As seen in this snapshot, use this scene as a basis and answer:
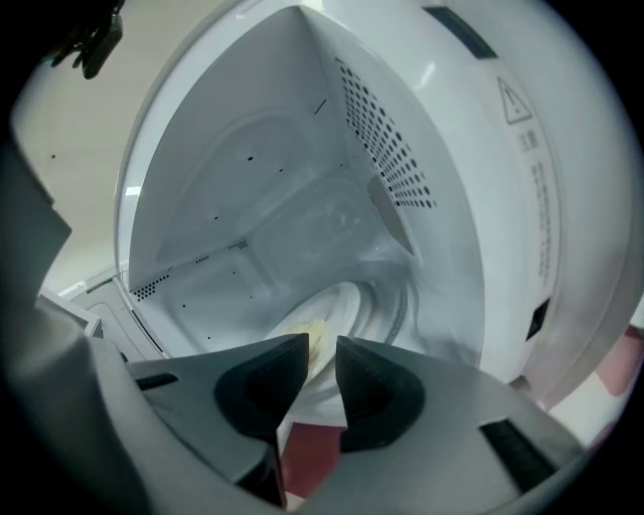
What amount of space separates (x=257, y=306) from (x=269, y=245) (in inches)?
5.31

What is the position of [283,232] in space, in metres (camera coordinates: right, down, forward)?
(-0.082, -0.049, 0.313)

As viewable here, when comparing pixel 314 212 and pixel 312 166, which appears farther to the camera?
pixel 314 212

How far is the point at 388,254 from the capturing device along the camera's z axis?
0.824 feet

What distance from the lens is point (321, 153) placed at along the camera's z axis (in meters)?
0.170

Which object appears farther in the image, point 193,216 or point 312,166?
point 312,166

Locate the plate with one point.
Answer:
[342,301]

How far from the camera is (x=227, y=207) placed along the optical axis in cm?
18.2

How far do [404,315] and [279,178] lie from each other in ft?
0.710

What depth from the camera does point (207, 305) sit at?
0.710 feet

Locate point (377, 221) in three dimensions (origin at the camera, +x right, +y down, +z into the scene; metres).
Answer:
(0.103, -0.063, 0.265)

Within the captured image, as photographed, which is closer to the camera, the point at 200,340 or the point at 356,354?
the point at 356,354

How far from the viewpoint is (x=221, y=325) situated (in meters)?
0.220

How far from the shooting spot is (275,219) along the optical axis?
303mm

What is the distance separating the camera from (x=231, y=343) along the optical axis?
0.701 ft

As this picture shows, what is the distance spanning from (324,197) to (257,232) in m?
0.168

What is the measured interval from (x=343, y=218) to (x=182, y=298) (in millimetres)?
304

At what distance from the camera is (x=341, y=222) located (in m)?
0.282
